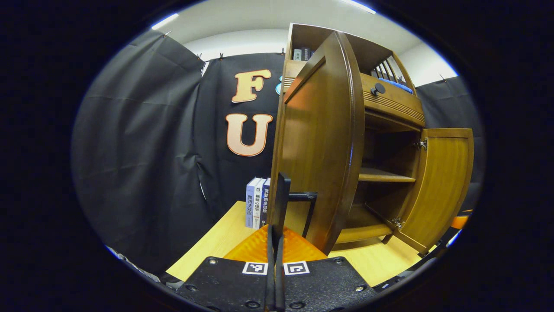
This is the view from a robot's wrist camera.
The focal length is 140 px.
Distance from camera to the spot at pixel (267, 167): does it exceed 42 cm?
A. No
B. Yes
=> B. Yes
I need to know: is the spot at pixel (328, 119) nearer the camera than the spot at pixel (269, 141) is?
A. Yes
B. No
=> A. Yes
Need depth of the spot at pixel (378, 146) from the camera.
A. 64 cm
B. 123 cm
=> A. 64 cm
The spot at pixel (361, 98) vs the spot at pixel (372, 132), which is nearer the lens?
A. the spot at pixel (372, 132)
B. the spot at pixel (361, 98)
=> B. the spot at pixel (361, 98)
